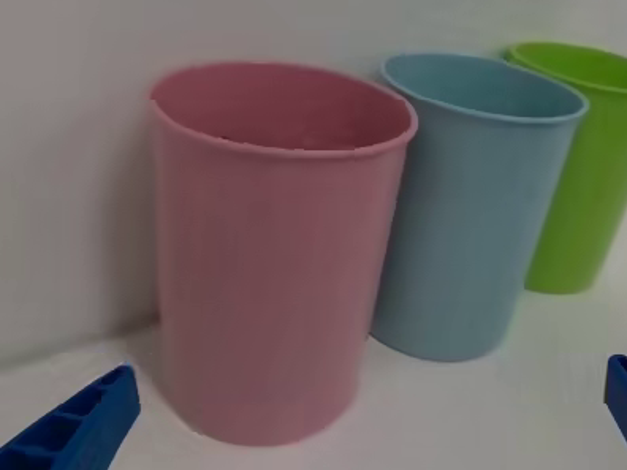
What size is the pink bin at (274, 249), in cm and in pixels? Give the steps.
Real span ≈ 26.7 cm
Edges: (281, 64), (296, 440)
Apparent span = √((296 − 281)² + (440 − 64)²) = 376 px
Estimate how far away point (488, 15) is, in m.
0.597
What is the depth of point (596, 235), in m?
0.623
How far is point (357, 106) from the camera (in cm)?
45.1
